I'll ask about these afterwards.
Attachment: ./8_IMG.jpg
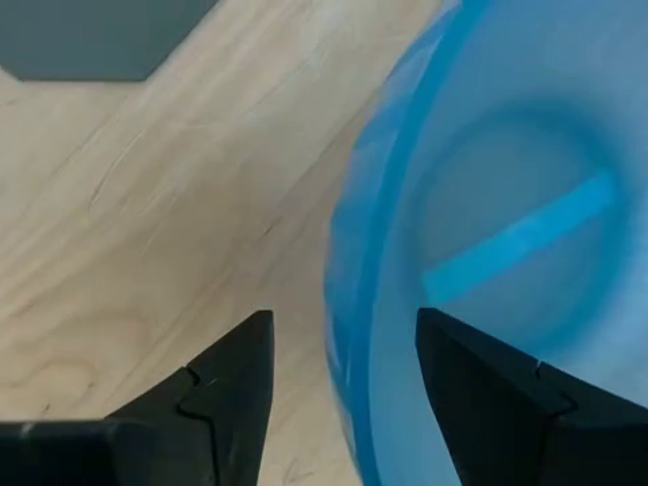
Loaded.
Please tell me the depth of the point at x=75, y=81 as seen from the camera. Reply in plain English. Roughly 10.5 centimeters from the viewpoint.
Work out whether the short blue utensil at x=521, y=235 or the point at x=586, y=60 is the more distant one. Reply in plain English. It's the short blue utensil at x=521, y=235.
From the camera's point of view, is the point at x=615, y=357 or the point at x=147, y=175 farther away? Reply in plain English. The more distant is the point at x=615, y=357.
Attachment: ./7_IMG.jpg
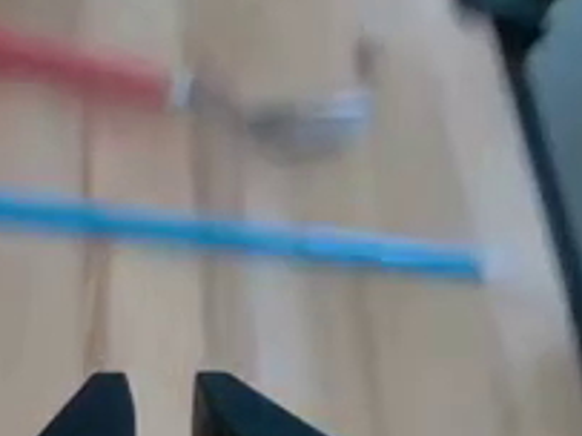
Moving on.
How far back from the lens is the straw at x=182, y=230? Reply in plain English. About 37.3 centimeters.
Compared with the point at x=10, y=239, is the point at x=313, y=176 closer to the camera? No
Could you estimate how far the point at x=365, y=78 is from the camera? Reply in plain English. 47.4 centimeters from the camera.
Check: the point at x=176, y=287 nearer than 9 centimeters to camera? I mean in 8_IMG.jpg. No
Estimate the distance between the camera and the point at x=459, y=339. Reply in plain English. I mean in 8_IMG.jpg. That's 8.7 centimeters.
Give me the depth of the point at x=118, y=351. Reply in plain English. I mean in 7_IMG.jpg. It's about 33.4 centimeters away.
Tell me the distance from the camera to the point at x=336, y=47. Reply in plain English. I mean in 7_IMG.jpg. 47.4 centimeters or so.
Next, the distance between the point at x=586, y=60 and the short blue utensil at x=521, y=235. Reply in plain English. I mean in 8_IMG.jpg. The distance is about 5.5 centimeters.
